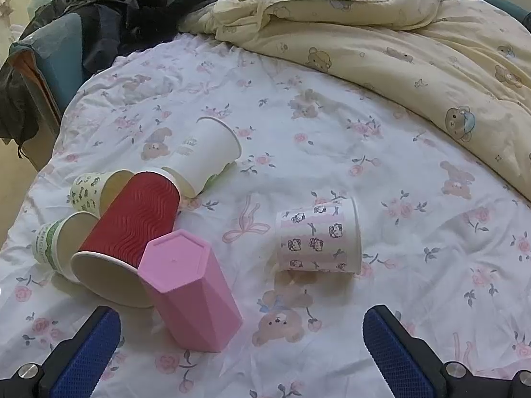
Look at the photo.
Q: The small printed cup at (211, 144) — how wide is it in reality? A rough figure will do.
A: around 0.06 metres
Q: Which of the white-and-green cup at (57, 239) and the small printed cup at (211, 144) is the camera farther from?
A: the small printed cup
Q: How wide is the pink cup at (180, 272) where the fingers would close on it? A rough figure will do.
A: around 0.05 metres
